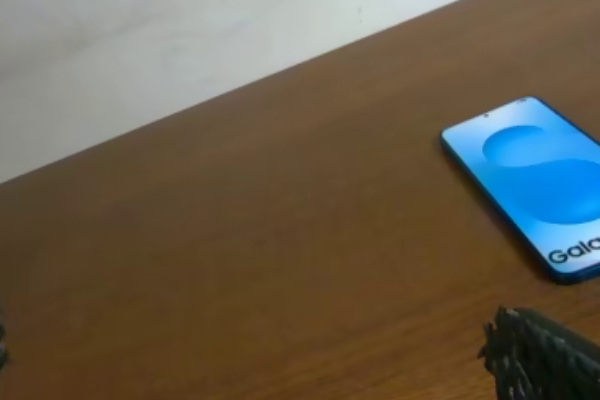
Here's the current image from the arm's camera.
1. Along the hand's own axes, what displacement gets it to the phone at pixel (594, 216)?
18.3cm right; 8.9cm down; 16.9cm forward.
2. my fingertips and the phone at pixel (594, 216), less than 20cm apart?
No.
